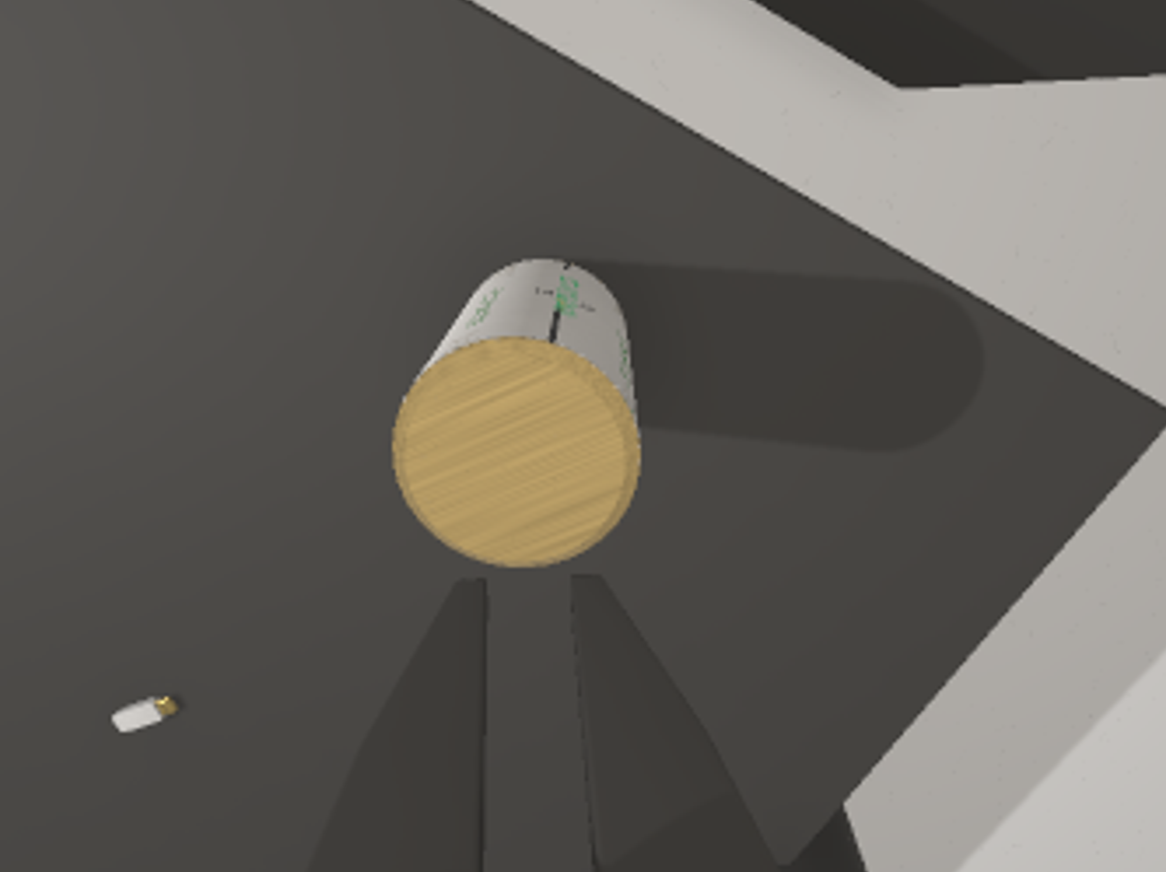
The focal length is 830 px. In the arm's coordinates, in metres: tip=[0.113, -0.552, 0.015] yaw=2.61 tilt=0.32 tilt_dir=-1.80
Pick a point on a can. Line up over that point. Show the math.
Can: at (523, 421)
Where the gripper would land: (553, 422)
Gap right in the image ~ -0.008 m
Gap up in the image ~ 0.001 m
Image right, in the arm's axes = (cos(yaw), sin(yaw)) = (cos(2.61), sin(2.61)) = (-0.862, 0.507)
Image up, in the arm's axes = (-sin(yaw), cos(yaw)) = (-0.507, -0.862)
Move = gap right * image right + gap up * image up = -0.008 * (-0.862, 0.507) + 0.001 * (-0.507, -0.862) = (0.006, -0.005) m
New position = tip + move = (0.113, -0.552) + (0.006, -0.005) = (0.119, -0.557) m
Distance to move = sqrt(0.006**2 + (-0.005)**2) = 0.008 m
Lined up before the move (within 0.02 m)? 0.008 < 0.02, so yes
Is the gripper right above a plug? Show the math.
Plug: at (145, 712)
Where the gripper would land: (553, 422)
Gap right in the image ~ -0.203 m
Gap up in the image ~ -0.191 m
Image right, in the arm's axes = (cos(yaw), sin(yaw)) = (cos(2.61), sin(2.61)) = (-0.862, 0.507)
Image up, in the arm's axes = (-sin(yaw), cos(yaw)) = (-0.507, -0.862)
Move = gap right * image right + gap up * image up = -0.203 * (-0.862, 0.507) + (-0.191) * (-0.507, -0.862) = (0.272, 0.062) m
New position = tip + move = (0.113, -0.552) + (0.272, 0.062) = (0.385, -0.490) m
Distance to move = sqrt(0.272**2 + 0.062**2) = 0.279 m
Lined up (within 0.02 m)? 0.279 >= 0.02, so no
